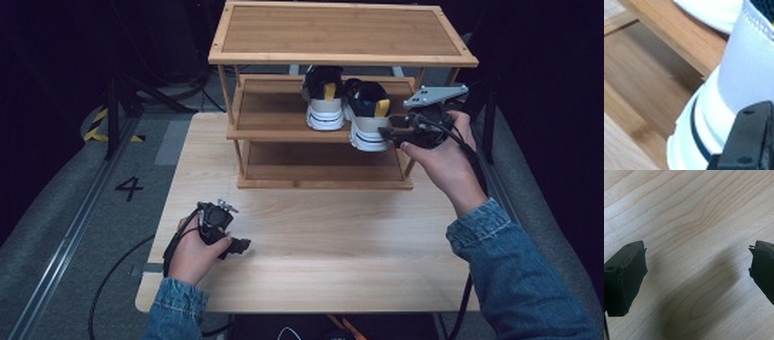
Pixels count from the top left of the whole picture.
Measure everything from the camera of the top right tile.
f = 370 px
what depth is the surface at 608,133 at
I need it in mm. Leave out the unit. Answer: 394
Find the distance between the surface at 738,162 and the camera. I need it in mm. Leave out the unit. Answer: 73
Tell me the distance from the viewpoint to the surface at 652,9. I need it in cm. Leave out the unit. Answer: 21
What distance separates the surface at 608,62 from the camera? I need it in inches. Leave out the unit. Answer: 17
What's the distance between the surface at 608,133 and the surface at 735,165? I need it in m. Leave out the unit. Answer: 0.33
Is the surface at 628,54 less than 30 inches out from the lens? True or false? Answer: True.
